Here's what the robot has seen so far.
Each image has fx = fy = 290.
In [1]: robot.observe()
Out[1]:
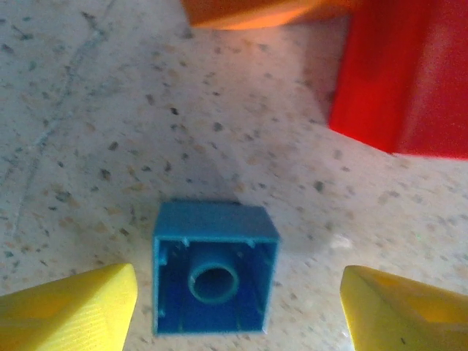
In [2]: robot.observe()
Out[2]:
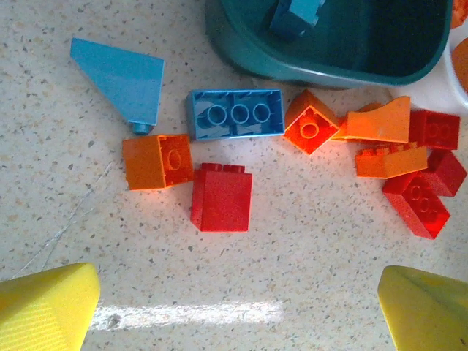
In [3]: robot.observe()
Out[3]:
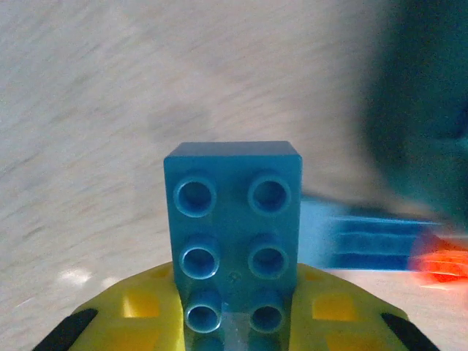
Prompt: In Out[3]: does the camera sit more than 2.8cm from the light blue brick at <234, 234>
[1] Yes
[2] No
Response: 1

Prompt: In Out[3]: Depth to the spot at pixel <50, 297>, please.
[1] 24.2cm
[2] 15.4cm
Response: 2

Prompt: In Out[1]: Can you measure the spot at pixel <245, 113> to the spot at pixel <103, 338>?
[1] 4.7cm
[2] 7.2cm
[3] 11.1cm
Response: 2

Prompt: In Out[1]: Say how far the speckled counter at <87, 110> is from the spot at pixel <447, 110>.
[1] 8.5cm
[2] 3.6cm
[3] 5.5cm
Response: 1

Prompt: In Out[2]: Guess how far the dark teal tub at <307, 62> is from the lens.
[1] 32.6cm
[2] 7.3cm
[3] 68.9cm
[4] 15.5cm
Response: 4

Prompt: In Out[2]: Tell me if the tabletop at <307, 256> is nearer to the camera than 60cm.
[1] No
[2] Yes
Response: 2

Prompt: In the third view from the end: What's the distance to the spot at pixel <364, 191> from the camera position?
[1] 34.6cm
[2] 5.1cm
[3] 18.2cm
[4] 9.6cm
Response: 4

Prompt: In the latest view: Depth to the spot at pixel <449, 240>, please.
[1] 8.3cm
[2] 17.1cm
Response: 2

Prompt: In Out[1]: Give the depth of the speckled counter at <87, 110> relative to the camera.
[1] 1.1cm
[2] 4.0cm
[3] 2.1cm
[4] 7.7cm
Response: 4

